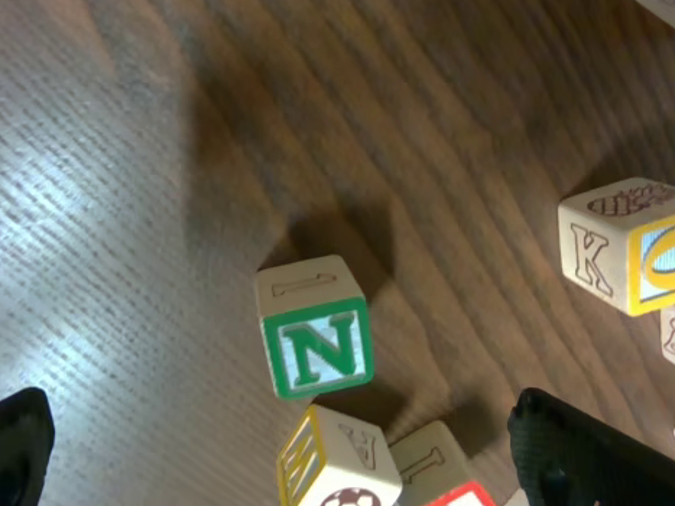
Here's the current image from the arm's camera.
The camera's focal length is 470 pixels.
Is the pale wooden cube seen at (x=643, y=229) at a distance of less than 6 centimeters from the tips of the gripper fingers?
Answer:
No
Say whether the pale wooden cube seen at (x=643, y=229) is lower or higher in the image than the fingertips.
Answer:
Higher
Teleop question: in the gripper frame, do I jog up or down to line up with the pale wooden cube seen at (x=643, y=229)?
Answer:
Up
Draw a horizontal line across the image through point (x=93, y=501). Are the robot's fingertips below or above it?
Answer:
Above
